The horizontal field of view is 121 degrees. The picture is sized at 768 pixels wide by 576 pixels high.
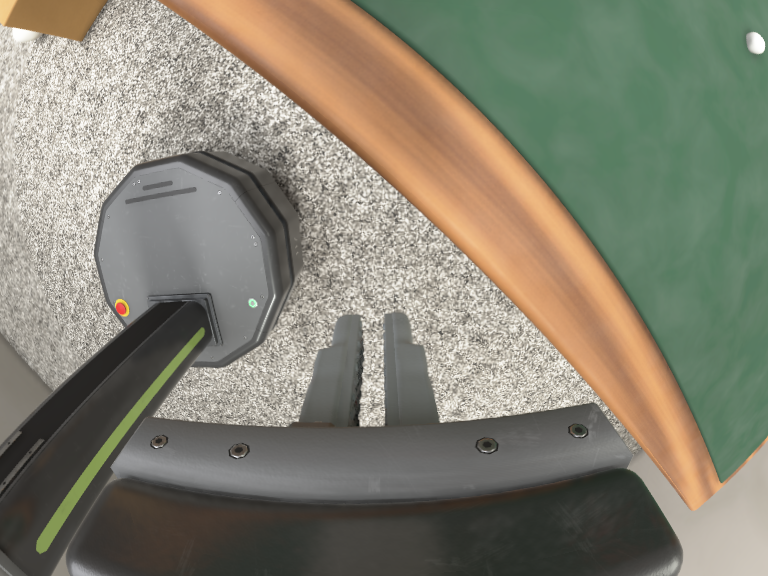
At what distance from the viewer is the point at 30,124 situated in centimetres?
77.7

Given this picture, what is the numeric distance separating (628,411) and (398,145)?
0.292m

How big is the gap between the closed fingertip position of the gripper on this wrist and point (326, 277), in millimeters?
854

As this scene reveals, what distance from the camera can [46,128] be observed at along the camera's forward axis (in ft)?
2.600

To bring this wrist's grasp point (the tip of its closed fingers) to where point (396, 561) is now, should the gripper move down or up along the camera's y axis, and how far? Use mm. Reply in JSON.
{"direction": "down", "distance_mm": 20}

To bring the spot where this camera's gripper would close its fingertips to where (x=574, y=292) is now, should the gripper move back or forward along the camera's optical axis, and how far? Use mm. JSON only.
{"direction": "forward", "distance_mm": 58}

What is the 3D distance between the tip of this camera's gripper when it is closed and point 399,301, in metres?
0.867

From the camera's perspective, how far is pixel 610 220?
19.5cm

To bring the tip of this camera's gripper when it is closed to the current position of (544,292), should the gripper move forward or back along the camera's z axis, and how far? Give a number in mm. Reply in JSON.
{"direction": "forward", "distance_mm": 58}

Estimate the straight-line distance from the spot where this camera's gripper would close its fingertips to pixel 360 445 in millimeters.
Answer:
95

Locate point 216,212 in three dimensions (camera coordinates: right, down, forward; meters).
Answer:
(-0.338, -0.152, 0.673)

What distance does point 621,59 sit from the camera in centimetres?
15.7

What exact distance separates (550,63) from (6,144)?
174.0 centimetres

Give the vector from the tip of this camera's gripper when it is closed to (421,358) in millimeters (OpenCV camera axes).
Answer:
(17, 4, -41)

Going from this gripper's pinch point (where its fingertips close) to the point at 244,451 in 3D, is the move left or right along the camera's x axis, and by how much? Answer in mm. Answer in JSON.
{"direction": "left", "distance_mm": 24}

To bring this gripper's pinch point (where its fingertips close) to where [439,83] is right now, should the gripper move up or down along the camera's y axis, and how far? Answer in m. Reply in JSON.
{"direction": "up", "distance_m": 0.132}

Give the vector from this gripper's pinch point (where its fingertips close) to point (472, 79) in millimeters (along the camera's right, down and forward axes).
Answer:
(51, -131, 5)

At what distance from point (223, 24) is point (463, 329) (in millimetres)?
1000

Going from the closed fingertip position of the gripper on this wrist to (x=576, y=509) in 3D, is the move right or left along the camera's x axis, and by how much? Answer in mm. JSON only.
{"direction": "right", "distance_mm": 37}

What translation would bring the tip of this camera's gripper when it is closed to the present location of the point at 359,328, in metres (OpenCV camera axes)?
(-0.005, -0.004, -0.013)
